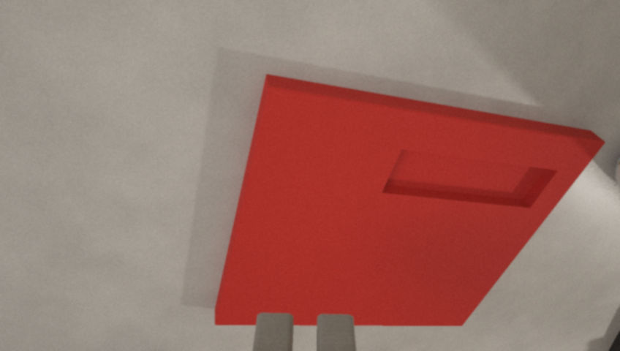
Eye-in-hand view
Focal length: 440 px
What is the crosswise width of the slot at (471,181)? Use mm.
approx. 20 millimetres
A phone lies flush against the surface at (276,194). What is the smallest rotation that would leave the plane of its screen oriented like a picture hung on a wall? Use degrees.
approx. 90°
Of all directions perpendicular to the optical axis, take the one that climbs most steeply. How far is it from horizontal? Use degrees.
approx. 40°
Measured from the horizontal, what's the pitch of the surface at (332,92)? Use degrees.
approx. 90°
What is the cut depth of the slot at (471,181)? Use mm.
approx. 5 millimetres
